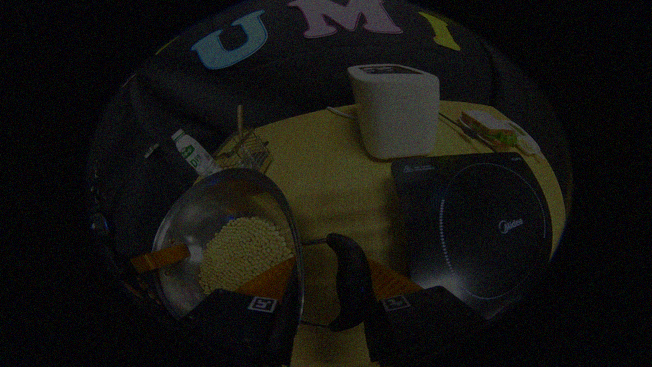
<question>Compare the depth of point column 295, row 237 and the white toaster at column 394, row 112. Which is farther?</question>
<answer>the white toaster at column 394, row 112</answer>
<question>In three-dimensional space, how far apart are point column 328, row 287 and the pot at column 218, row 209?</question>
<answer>about 20.2 cm</answer>
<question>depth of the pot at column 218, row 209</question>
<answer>about 21.1 cm</answer>
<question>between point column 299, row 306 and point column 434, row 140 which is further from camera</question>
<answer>point column 434, row 140</answer>
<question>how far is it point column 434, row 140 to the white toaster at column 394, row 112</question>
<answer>about 10.1 cm</answer>
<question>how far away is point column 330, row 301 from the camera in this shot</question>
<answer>about 15.1 cm</answer>
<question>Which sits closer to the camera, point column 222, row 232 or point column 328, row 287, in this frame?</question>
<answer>point column 328, row 287</answer>
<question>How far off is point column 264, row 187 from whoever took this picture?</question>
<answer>about 15.4 cm</answer>
